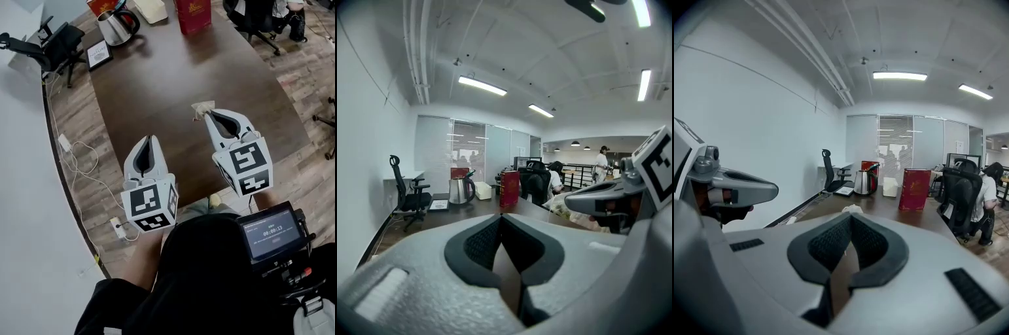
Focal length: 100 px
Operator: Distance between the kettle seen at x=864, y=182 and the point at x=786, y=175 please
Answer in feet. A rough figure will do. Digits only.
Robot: 4
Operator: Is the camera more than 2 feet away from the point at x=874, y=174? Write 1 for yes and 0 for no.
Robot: 1
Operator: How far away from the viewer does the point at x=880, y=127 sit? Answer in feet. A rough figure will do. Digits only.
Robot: 9
